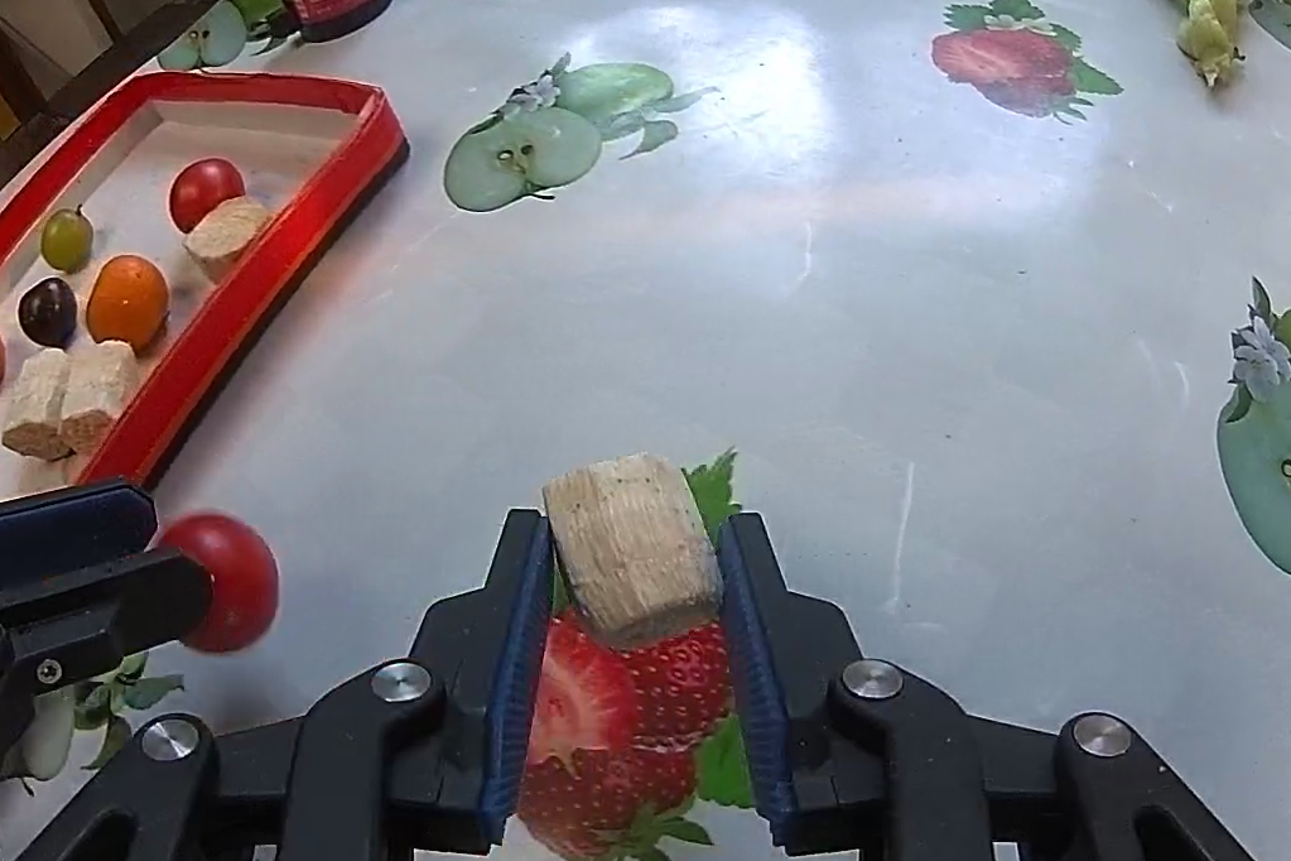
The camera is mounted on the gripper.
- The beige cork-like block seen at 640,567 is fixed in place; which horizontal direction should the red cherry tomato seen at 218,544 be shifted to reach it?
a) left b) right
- b) right
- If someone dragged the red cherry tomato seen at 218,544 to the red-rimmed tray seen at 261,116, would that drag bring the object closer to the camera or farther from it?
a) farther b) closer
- a) farther
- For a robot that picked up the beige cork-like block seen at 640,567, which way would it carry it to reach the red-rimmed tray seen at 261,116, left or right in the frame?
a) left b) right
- a) left
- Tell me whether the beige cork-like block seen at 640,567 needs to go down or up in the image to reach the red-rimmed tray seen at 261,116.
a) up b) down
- a) up
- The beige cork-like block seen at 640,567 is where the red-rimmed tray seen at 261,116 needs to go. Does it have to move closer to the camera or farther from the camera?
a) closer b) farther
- a) closer
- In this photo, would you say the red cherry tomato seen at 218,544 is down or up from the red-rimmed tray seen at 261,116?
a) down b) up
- a) down
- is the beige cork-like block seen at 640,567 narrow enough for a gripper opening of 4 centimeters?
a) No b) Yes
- b) Yes
